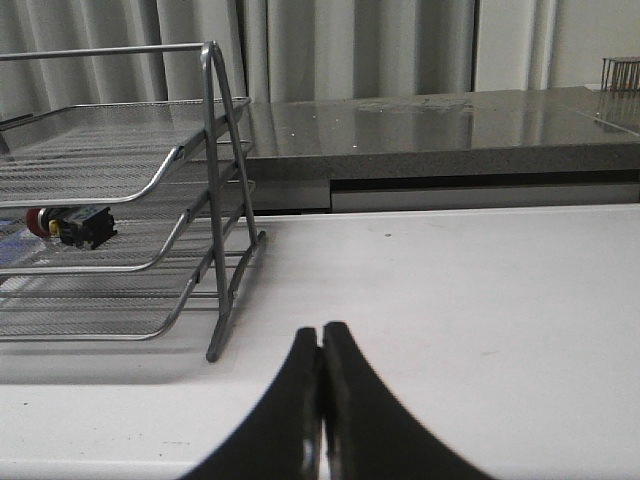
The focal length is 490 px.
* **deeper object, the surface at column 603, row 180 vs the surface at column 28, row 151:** surface at column 603, row 180
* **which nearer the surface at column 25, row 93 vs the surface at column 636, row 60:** surface at column 636, row 60
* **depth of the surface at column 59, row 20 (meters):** 1.27
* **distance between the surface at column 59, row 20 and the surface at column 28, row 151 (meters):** 0.88
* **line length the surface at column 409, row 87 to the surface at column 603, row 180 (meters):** 0.62
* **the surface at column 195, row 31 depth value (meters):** 1.26
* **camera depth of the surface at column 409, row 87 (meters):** 1.25
